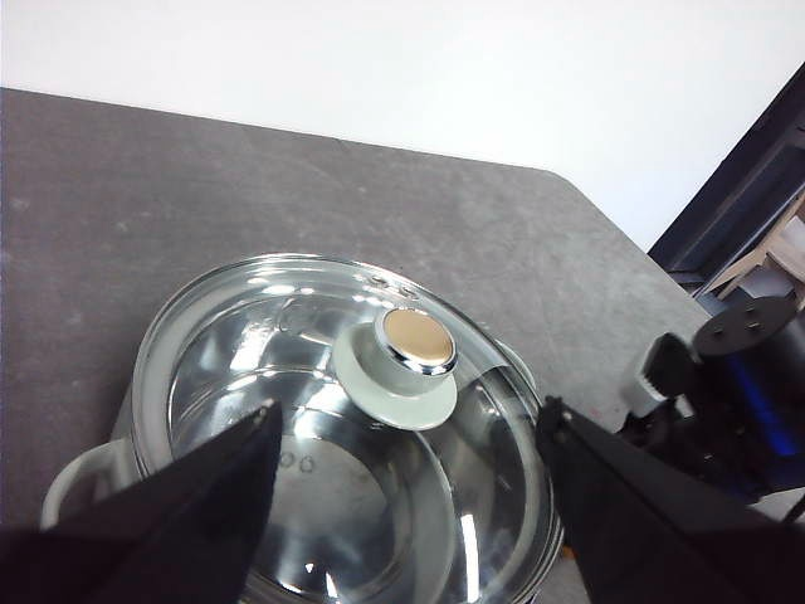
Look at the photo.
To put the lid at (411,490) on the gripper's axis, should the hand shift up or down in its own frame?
Down
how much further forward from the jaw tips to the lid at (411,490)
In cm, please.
Around 20.8 cm
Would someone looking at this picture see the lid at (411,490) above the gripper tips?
No
